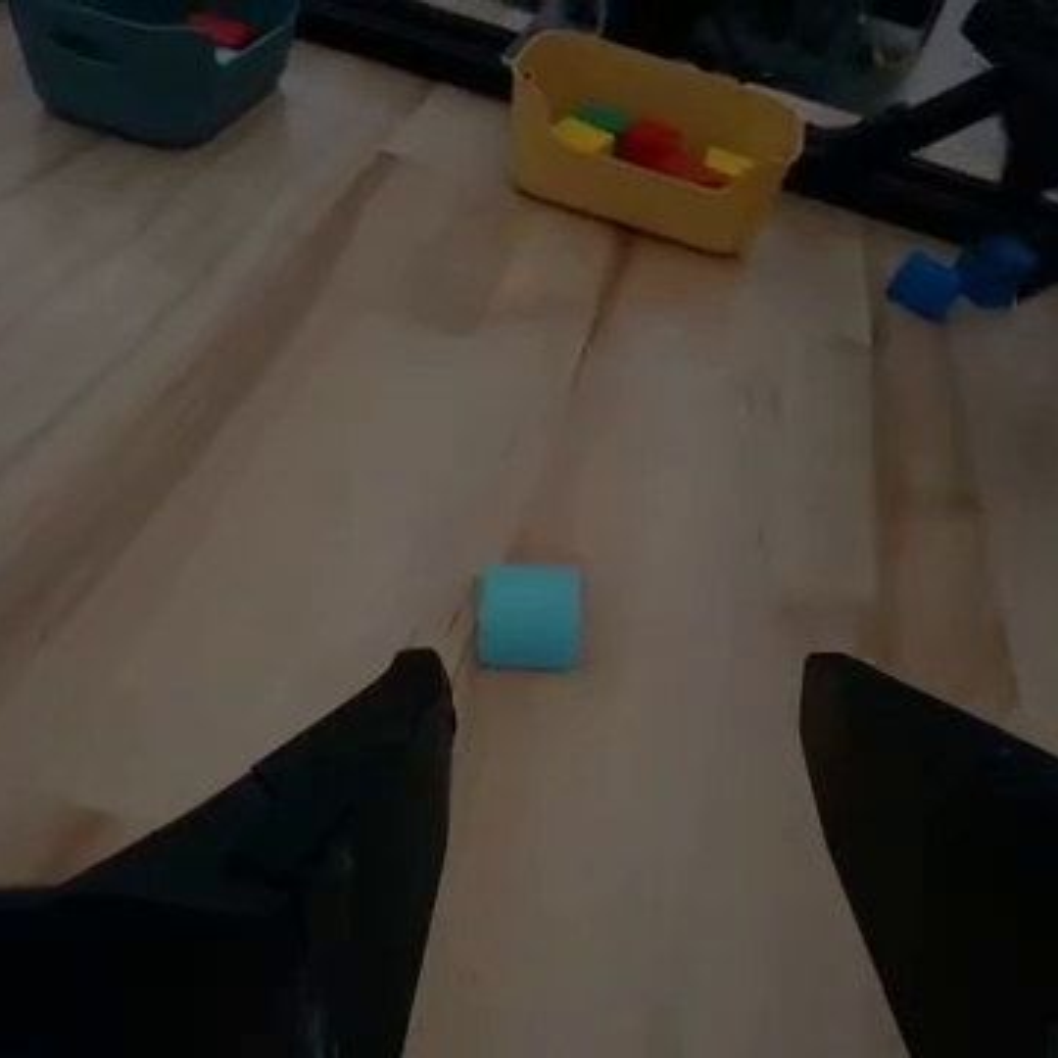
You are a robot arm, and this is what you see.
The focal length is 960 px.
If a sensor reports each object's distance from the lens in meters, which reading would be higher, the yellow cube seen at (577, 133) or the light blue block seen at (530, 621)?
A) the yellow cube B) the light blue block

A)

If the robot must leave behind whichever item appears nearer the top of the photo, which of the light blue block seen at (530, 621) or the yellow cube seen at (577, 133) does it take?
A) the light blue block B) the yellow cube

A)

If the yellow cube seen at (577, 133) and the light blue block seen at (530, 621) swapped places, would the yellow cube seen at (577, 133) end up farther from the camera than it is now?
A) yes B) no

B)

Rejecting the object shown higher in the frame, which of the yellow cube seen at (577, 133) or the light blue block seen at (530, 621) would be chosen?
A) the yellow cube B) the light blue block

B)

